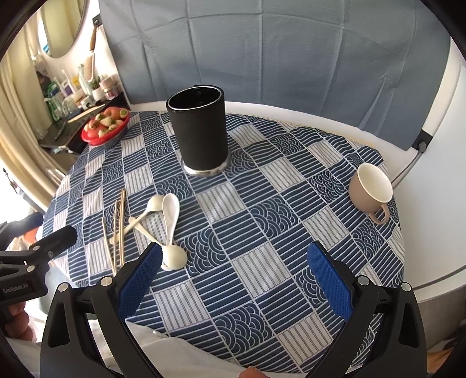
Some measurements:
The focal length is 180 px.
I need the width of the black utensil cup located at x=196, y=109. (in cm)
Looks like 9.7 centimeters.
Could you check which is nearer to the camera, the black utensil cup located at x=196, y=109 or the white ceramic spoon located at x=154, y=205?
The black utensil cup is closer to the camera.
